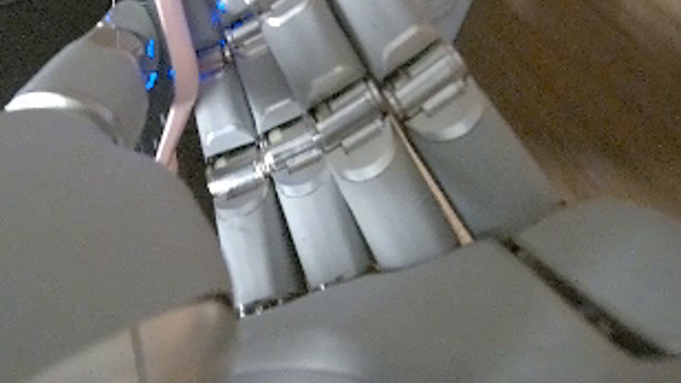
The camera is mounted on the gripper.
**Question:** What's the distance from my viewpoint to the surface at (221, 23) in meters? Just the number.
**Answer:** 0.109

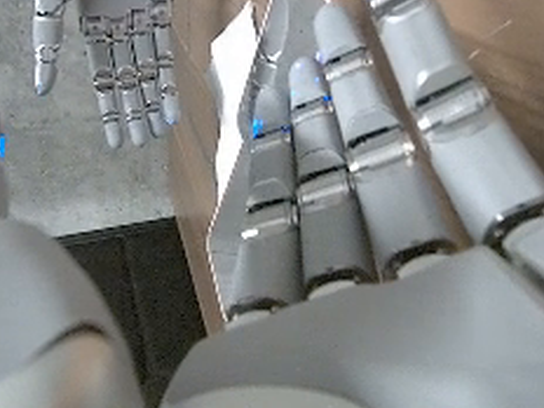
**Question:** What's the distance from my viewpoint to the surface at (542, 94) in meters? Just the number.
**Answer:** 0.168

